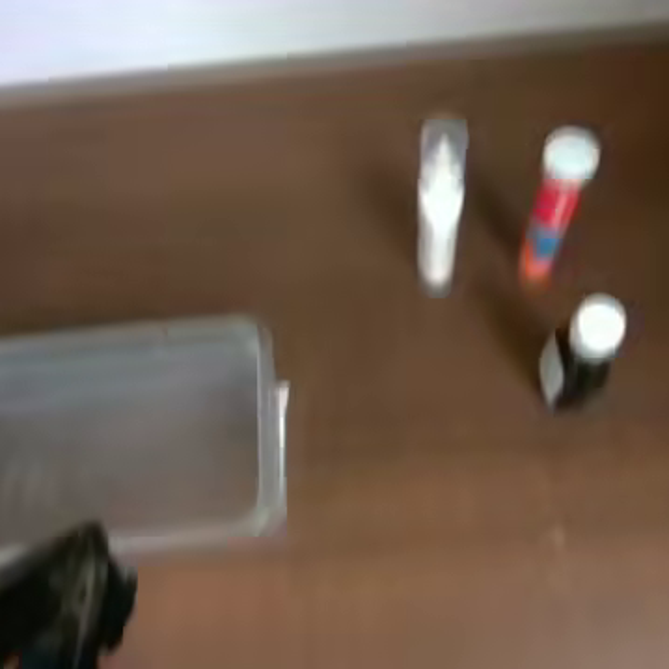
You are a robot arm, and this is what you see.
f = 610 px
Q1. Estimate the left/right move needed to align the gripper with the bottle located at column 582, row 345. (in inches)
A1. The lateral shift required before the jaws line up with the bottle located at column 582, row 345 is 4.2 inches right.

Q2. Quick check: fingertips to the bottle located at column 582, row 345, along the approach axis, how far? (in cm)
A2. Looking down the gripper's axis, the fingertips are behind the bottle located at column 582, row 345 by 25.6 centimeters.

